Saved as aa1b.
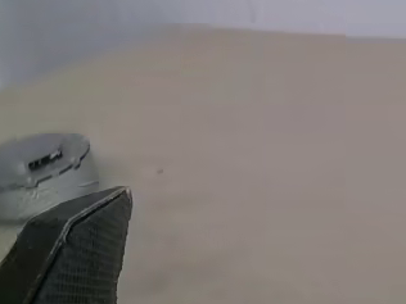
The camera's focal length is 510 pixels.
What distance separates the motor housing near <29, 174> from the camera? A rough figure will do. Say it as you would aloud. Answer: Thirty-eight centimetres.
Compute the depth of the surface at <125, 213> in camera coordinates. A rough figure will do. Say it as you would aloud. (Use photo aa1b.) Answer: Ten centimetres.
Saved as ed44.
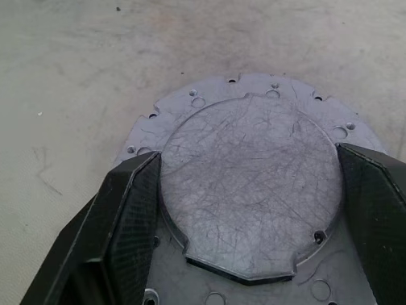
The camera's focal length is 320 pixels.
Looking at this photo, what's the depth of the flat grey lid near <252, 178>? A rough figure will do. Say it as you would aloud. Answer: Ten centimetres.
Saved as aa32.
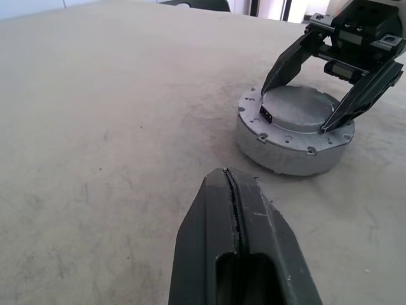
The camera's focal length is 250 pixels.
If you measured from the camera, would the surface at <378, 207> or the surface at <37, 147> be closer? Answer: The surface at <378, 207>.
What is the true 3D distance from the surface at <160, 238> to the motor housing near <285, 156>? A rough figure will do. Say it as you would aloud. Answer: Ten centimetres.
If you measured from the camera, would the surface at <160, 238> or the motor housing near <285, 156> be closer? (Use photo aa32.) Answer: The surface at <160, 238>.
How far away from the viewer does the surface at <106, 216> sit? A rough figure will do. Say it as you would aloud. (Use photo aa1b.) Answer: Nine centimetres.
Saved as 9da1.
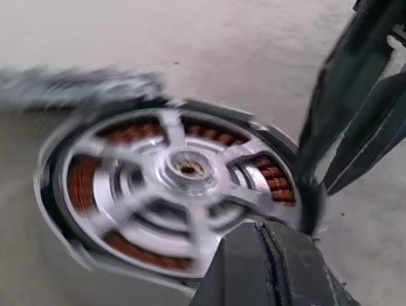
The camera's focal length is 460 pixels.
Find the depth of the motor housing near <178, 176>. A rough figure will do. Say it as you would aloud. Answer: Sixteen centimetres.
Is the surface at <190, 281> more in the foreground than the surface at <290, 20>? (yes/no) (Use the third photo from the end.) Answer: Yes.
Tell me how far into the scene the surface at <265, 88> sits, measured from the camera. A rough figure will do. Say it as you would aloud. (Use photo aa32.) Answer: Twenty-two centimetres.
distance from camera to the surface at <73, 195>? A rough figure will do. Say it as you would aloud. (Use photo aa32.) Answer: Eighteen centimetres.
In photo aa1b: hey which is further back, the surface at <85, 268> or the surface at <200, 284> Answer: The surface at <200, 284>.
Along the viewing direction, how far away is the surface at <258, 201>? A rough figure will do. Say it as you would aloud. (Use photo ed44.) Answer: Nine centimetres.
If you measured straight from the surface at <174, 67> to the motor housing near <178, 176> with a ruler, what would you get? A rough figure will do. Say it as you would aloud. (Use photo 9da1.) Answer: Ten centimetres.
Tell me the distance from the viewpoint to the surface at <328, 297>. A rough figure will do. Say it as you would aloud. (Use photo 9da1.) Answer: Seven centimetres.
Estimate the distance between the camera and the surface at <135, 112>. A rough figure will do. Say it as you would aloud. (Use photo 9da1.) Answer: Nineteen centimetres.
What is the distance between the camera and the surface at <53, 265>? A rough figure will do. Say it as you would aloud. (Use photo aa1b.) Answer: Seven centimetres.
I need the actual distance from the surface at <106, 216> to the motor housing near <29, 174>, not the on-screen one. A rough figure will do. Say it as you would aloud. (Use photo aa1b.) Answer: Thirty centimetres.
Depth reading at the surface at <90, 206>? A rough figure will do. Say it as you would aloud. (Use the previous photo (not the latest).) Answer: Seventeen centimetres.
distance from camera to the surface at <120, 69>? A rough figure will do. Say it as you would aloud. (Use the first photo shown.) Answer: Seventy-nine centimetres.
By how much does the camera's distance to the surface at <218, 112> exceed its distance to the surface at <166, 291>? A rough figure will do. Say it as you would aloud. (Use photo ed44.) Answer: Three centimetres.
